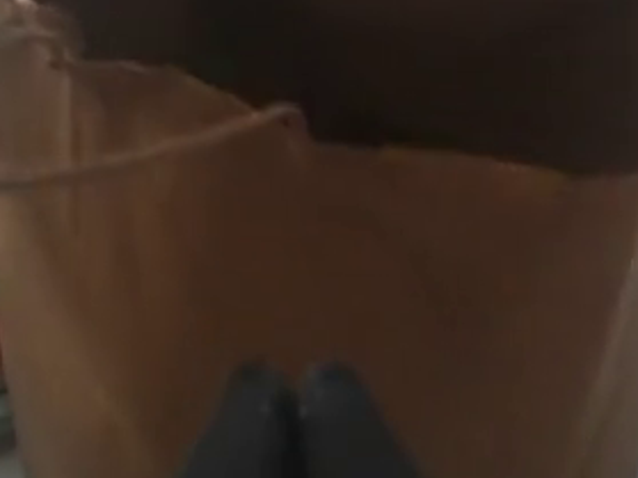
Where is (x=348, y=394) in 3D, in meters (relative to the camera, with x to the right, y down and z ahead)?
(0.003, 0.015, 0.108)

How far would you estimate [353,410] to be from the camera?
0.340ft

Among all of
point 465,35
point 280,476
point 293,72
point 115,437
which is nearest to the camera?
point 280,476

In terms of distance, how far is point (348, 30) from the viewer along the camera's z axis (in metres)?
0.424

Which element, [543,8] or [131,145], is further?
[543,8]

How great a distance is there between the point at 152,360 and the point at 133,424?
0.118ft

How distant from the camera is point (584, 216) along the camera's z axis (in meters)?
0.220

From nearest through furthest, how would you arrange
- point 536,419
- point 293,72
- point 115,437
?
point 536,419 → point 115,437 → point 293,72

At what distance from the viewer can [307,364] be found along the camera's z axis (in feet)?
0.912

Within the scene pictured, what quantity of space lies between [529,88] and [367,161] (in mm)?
194

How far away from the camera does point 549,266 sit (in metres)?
0.231

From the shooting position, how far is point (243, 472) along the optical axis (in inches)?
3.73

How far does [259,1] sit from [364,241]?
0.210 meters

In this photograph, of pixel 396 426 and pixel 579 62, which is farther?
pixel 579 62

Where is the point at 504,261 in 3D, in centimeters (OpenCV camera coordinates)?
(3.8, 0.4, 23.2)

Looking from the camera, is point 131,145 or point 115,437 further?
point 115,437

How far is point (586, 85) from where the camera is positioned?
0.388 meters

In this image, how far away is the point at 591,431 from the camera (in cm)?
29.1

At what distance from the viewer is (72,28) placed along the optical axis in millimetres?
269

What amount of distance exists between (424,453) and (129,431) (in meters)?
0.101

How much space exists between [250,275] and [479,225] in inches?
2.43

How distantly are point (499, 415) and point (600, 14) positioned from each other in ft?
0.524

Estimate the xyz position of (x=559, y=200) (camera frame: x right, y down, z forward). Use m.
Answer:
(0.046, -0.008, 0.217)
